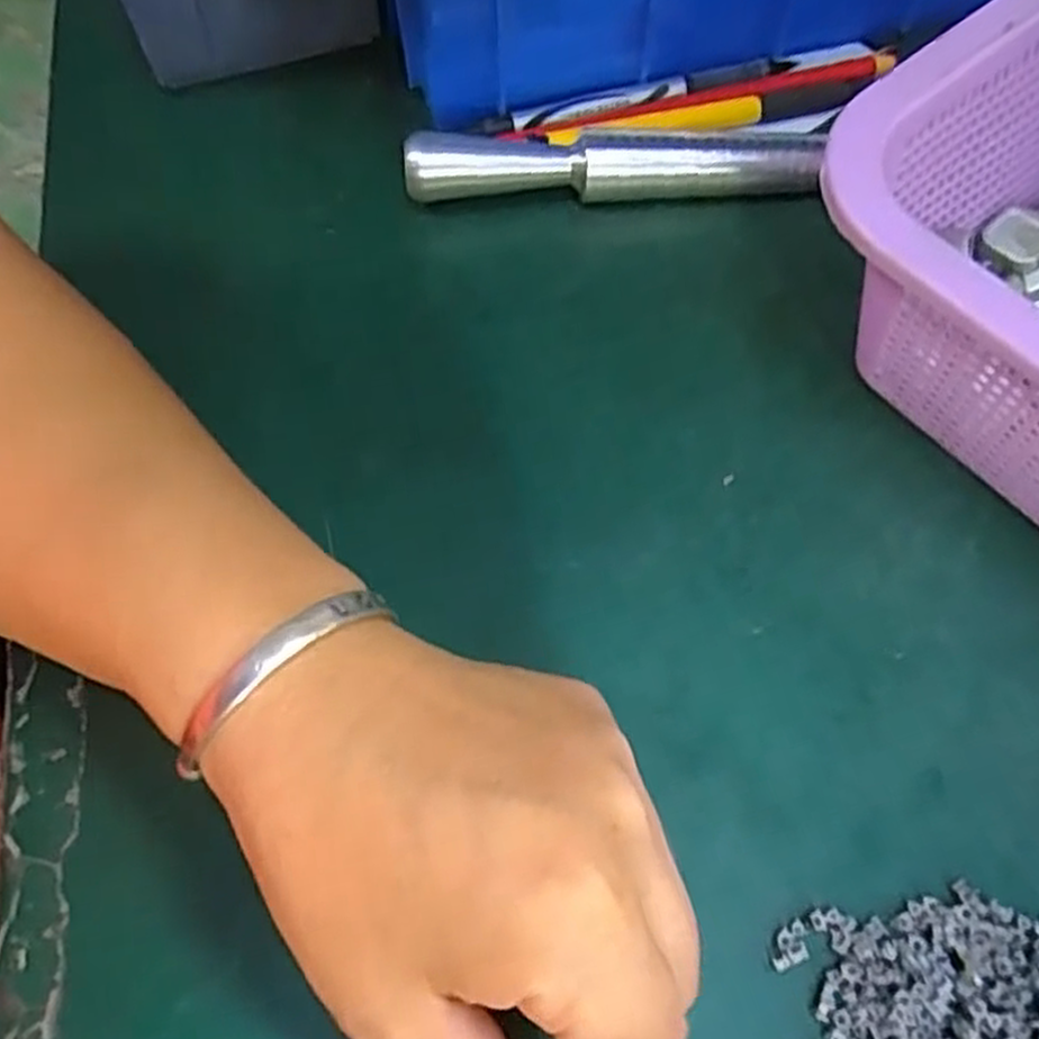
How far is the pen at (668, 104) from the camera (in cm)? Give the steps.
Edge pixels: (507, 140), (895, 54)
Real span across the view ≈ 14.5 cm
Apparent span = √((895 - 507)² + (140 - 54)²) = 397 px
Focal length ≈ 860 px
Depth = focal length × real span / apparent span = 860 × 14.5 / 397 = 31.4 cm
